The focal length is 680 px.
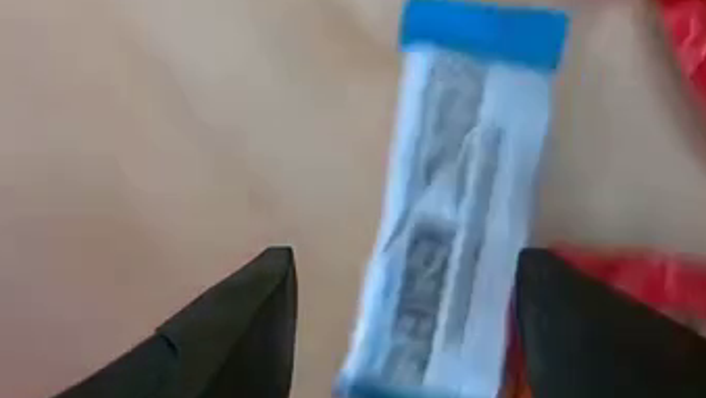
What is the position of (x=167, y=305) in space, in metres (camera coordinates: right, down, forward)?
(-0.041, 0.023, 0.150)

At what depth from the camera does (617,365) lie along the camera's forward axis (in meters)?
0.075

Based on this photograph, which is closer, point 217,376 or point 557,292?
point 217,376

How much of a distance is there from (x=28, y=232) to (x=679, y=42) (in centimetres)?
14.6

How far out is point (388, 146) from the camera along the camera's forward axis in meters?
0.148

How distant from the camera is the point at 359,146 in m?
0.148

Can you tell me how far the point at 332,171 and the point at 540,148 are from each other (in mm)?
44

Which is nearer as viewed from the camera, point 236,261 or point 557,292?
point 557,292

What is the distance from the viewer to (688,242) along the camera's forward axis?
0.144 m

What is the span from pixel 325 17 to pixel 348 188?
0.038 metres

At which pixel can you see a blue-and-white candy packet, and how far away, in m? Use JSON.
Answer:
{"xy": [452, 232], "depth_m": 0.136}

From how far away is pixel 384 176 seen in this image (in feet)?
0.484

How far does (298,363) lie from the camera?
148 millimetres

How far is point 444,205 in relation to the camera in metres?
0.137

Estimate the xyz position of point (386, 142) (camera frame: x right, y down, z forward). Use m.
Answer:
(0.007, -0.012, 0.148)

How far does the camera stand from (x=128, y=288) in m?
0.150

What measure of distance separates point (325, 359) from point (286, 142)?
0.048 m

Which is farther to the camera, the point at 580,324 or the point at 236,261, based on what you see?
the point at 236,261
